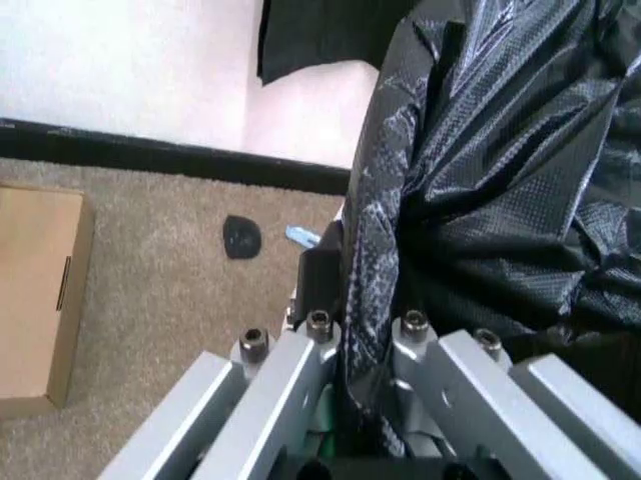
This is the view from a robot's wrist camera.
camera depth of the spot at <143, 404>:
38 cm
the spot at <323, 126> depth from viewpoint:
51 cm
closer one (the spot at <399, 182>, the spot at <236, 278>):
The spot at <399, 182>
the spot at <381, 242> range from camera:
9 cm
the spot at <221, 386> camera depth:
8 cm
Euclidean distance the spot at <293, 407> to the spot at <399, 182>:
6 cm
